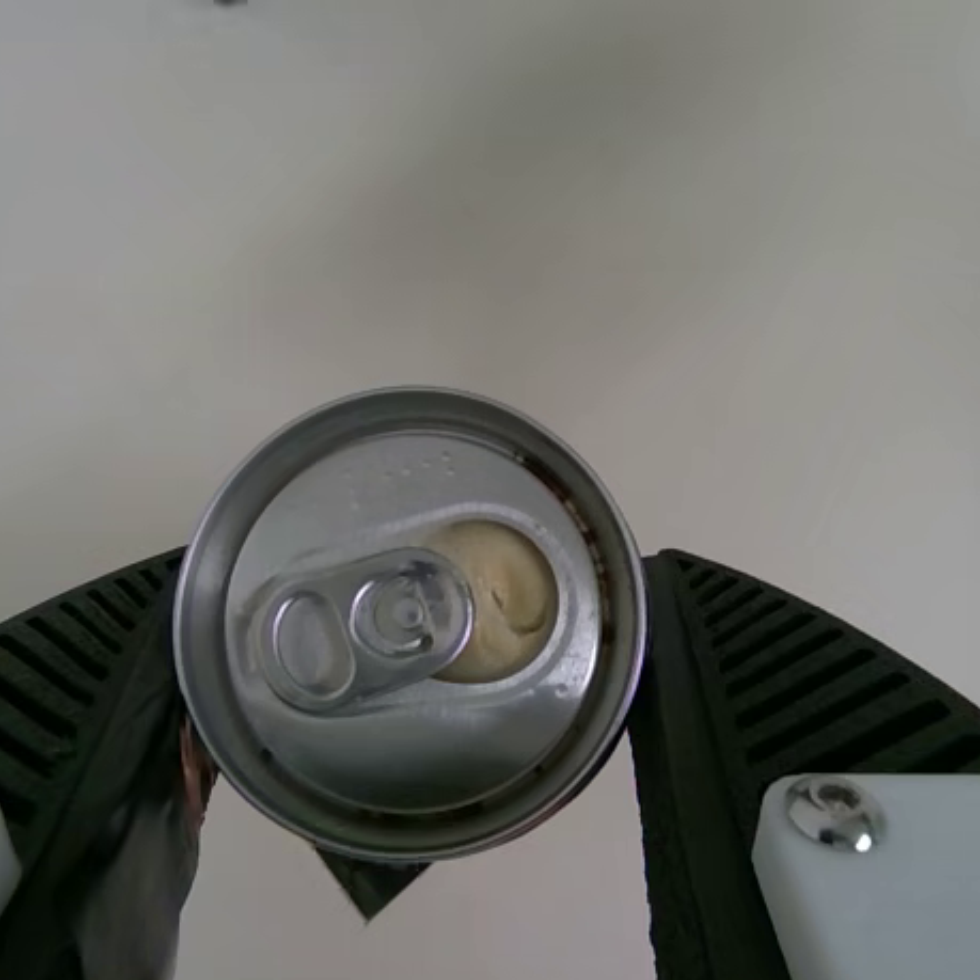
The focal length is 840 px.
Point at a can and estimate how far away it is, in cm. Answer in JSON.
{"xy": [413, 603], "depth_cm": 9.7}
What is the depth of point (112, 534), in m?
0.278
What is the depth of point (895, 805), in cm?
6.8
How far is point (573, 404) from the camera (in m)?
0.301
